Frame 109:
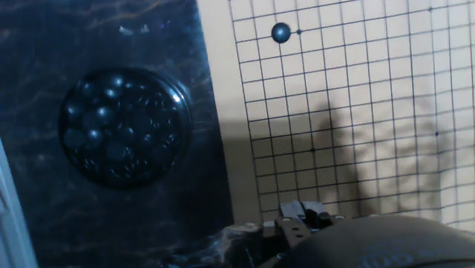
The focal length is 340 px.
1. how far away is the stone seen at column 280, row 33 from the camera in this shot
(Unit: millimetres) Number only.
370
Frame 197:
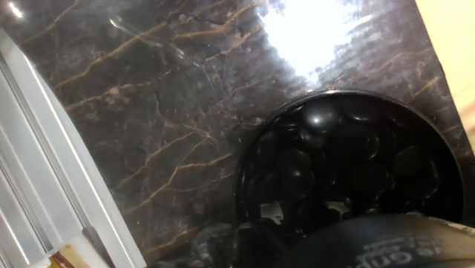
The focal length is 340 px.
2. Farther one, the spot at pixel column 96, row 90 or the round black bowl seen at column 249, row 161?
spot at pixel column 96, row 90
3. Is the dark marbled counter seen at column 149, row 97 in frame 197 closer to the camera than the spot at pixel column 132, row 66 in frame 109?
yes
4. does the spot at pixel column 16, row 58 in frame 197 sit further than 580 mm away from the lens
no
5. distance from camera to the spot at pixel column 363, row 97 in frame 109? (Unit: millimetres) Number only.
381
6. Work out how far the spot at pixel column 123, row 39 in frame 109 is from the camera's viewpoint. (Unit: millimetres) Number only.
377
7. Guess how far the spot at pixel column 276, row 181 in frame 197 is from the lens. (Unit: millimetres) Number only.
201
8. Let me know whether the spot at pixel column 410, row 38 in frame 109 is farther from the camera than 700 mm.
no
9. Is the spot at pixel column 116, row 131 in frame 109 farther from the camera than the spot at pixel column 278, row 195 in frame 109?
no
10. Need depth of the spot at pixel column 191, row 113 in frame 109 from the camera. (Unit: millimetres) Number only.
391
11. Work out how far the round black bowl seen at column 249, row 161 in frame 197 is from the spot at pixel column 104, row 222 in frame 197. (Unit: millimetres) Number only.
150
